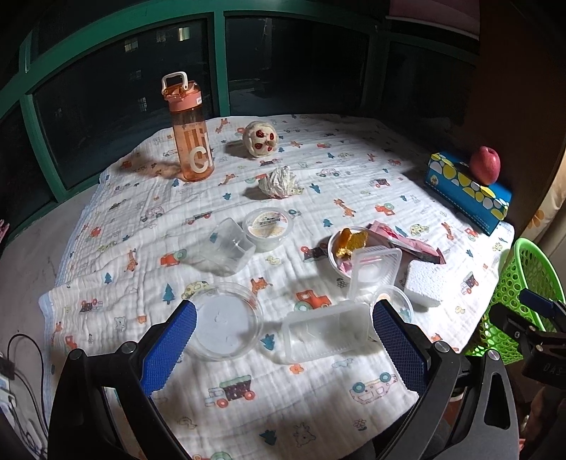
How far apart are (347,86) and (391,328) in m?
0.901

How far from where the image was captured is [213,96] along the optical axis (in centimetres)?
50.9

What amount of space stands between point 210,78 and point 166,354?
671 mm

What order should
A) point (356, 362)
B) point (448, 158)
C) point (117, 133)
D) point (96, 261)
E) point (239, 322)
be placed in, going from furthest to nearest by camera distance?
point (117, 133) > point (448, 158) > point (96, 261) > point (239, 322) > point (356, 362)

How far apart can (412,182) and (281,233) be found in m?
0.379

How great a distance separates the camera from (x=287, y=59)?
0.520m

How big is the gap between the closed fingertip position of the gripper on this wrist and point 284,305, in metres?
0.130

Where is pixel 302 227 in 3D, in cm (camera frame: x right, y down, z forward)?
(3.1, -2.1, 34.3)

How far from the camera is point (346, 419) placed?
15.6cm

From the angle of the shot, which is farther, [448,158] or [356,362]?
[448,158]

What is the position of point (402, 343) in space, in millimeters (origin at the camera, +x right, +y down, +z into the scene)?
(51, 43, 75)

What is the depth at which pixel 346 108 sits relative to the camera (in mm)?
745

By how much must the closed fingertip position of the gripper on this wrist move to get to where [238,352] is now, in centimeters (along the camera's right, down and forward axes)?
(-4.8, 8.7, 8.2)

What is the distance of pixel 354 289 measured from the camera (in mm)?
246

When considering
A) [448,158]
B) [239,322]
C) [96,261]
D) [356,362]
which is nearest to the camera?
[356,362]

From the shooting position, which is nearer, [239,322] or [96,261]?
[239,322]

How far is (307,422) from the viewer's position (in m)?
0.158

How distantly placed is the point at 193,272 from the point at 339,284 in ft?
0.652

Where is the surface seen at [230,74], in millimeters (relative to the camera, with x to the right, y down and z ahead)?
(-153, -491, 492)

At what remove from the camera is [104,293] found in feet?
0.810

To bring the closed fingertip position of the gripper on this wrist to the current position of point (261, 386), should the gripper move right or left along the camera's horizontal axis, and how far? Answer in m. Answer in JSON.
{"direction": "left", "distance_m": 0.021}

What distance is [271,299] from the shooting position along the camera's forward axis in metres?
0.259

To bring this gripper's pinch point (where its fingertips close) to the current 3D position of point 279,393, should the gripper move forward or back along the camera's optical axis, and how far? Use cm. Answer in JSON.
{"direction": "forward", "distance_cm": 5.2}

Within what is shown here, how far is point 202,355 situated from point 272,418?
103 millimetres

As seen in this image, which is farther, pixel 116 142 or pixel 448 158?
pixel 116 142

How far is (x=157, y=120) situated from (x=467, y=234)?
2.767 ft

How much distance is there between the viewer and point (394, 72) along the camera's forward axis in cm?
59.6
